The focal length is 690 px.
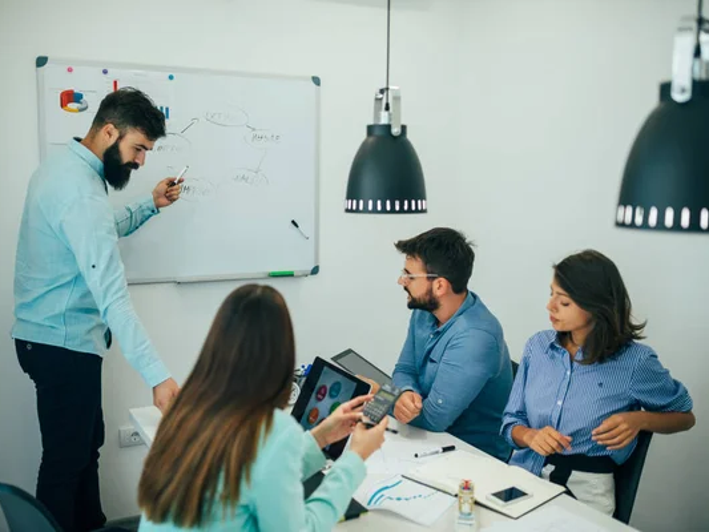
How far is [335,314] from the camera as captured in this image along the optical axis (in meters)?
3.68

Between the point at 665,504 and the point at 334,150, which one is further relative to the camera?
the point at 334,150

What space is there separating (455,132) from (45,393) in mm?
2575

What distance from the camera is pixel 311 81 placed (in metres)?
3.47

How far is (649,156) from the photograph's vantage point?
120 cm

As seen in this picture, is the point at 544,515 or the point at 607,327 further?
the point at 607,327

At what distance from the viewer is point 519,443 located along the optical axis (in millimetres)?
2111

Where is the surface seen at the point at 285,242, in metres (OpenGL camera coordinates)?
(-0.35, 0.12, -3.49)

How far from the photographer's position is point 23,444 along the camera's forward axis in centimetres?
296

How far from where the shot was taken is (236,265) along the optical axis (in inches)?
133

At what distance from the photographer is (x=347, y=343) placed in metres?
3.72

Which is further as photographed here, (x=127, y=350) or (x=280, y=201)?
(x=280, y=201)

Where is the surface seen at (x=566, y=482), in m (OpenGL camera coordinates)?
(0.63, -0.64, -2.03)

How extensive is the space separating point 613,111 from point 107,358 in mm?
2502

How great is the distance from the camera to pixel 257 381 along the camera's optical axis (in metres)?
1.28

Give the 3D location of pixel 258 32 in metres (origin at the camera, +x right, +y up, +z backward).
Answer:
(-0.46, 1.13, -3.32)

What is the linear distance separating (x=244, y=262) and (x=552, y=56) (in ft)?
5.94

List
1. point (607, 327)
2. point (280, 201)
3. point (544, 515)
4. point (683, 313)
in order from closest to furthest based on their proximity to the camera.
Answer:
1. point (544, 515)
2. point (607, 327)
3. point (683, 313)
4. point (280, 201)

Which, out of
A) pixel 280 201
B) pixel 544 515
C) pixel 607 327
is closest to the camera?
pixel 544 515

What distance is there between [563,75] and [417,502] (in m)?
2.28

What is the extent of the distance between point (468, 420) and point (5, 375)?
195 centimetres

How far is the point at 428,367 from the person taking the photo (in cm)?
253

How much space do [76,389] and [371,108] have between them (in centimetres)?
206
